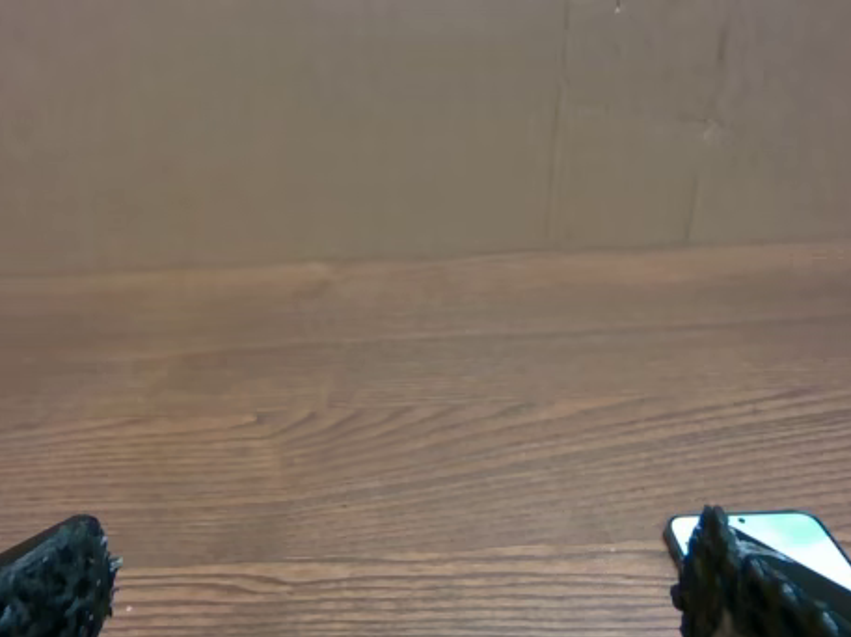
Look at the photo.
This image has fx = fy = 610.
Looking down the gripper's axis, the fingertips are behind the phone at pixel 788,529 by 151 millimetres.
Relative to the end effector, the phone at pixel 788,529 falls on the right.
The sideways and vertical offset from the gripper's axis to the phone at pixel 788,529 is 186 millimetres to the right and 140 millimetres down.
